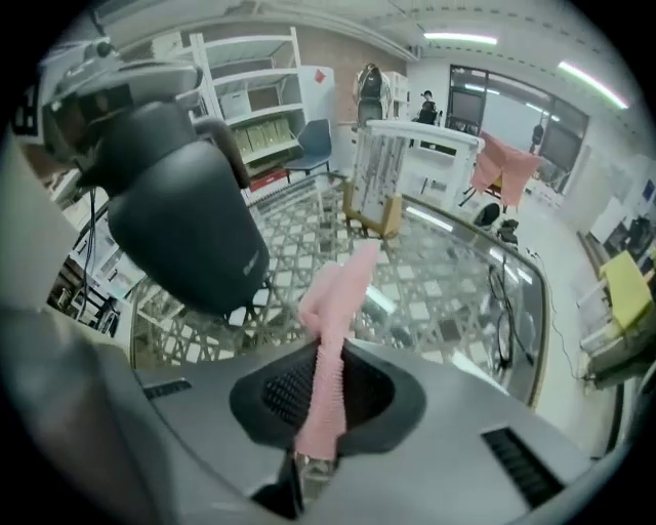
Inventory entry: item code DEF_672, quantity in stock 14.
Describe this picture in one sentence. A robot gripper holds a pink cloth above a glass-topped table in a cluttered room with shelves, chairs and large windows.
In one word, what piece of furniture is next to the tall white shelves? Chair
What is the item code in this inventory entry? The item code is DEF_672.
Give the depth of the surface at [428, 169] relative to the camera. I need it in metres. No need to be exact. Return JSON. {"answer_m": 0.69}
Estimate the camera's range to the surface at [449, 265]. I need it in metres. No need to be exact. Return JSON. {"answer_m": 0.20}
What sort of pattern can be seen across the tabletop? A geometric lattice pattern
